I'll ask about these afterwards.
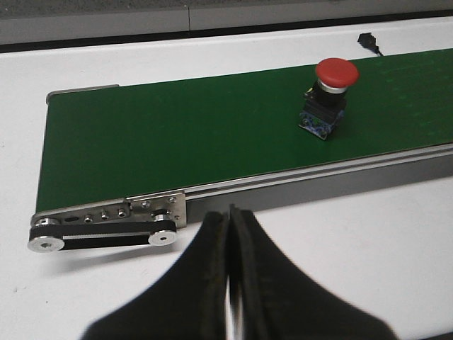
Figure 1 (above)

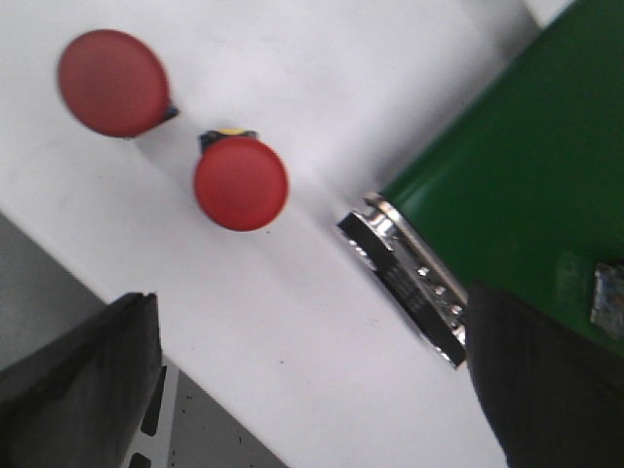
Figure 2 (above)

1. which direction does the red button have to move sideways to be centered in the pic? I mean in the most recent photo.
Right
